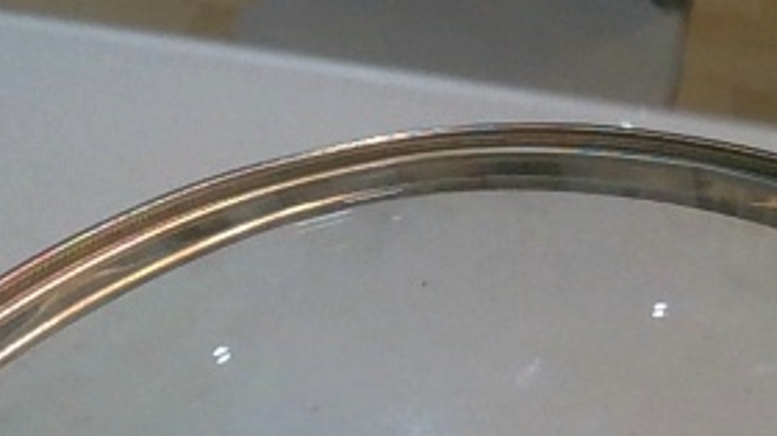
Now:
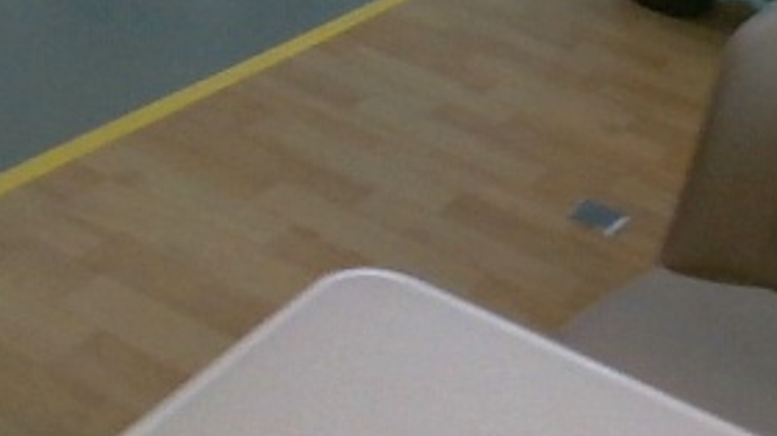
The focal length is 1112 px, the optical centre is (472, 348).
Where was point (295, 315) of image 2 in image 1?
out of view
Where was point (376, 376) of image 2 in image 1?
out of view
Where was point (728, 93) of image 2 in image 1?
out of view
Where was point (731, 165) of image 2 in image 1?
out of view
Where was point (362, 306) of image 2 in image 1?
out of view
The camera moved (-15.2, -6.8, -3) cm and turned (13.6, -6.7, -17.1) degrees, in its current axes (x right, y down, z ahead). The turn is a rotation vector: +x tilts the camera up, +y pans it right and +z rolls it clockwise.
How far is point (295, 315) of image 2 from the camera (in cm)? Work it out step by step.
In image 1: out of view, so can't triangulate
Estimated depth ≈ 68.1 cm
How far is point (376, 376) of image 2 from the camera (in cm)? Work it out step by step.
In image 1: out of view, so can't triangulate
Estimated depth ≈ 65.1 cm
